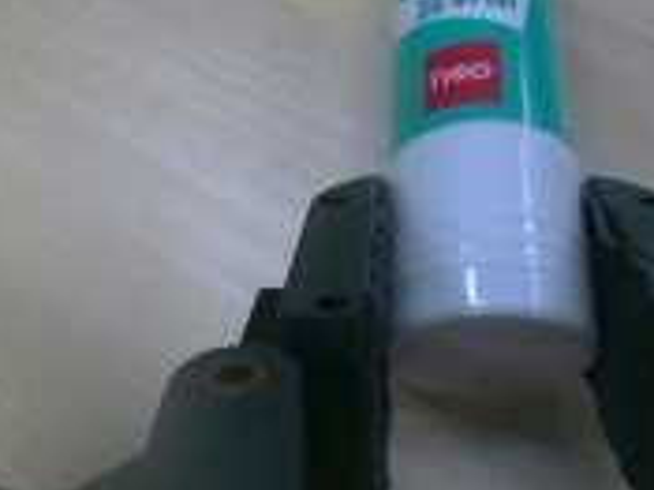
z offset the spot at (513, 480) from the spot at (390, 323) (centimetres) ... 2.2
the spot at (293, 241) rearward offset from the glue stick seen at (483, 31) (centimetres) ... 3.2
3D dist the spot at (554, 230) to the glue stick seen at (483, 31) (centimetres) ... 2.7
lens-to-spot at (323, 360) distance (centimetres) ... 7.4
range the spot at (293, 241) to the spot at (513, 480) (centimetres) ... 4.8
